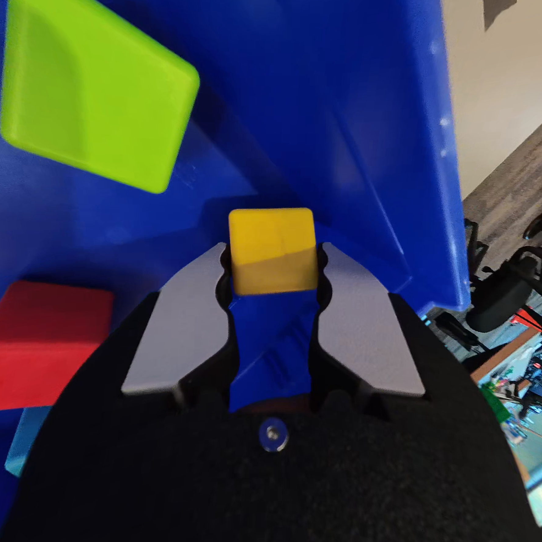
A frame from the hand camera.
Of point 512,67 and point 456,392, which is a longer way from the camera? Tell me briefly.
Of point 512,67 and point 456,392, the camera is farther from point 512,67.
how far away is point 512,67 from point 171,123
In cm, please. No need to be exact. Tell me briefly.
In the real scene, point 171,123 and point 512,67 are separated by 26 centimetres, point to point.
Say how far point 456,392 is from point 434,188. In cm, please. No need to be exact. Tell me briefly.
The distance separating point 456,392 and point 434,188 is roughly 5 centimetres.
